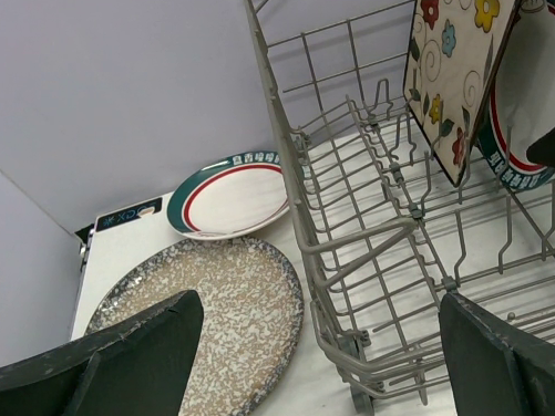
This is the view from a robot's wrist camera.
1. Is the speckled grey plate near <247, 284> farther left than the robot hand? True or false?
true
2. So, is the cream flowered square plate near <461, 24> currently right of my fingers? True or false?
true
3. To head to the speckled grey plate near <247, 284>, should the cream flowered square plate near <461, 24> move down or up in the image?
down
